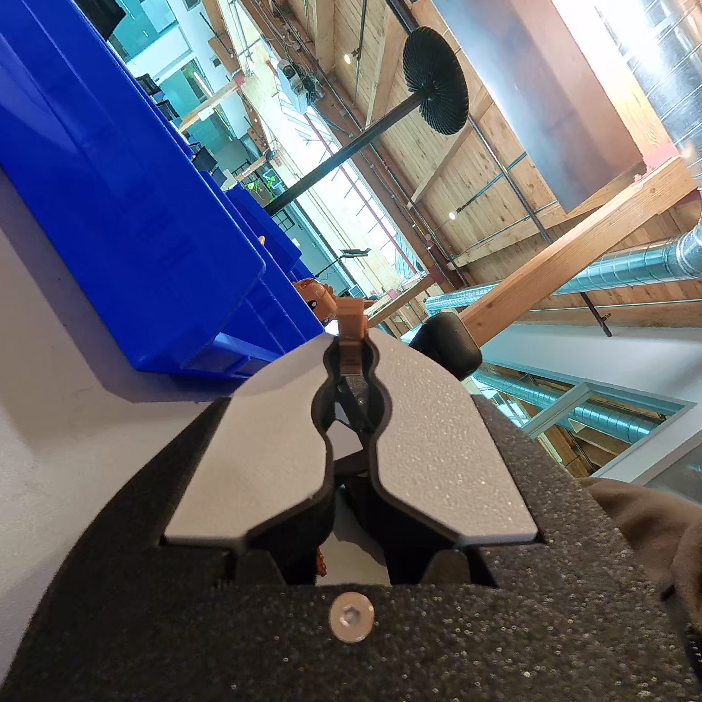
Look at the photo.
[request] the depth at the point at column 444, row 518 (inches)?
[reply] 2.6 in.
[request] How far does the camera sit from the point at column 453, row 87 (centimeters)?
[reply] 150.4 cm.
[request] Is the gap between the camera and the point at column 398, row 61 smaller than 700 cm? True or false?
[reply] True.
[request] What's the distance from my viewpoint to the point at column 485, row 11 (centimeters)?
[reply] 197.6 cm.
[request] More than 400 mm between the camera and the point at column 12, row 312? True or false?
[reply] False.
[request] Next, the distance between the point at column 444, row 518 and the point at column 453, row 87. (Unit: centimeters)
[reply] 183.0 cm.
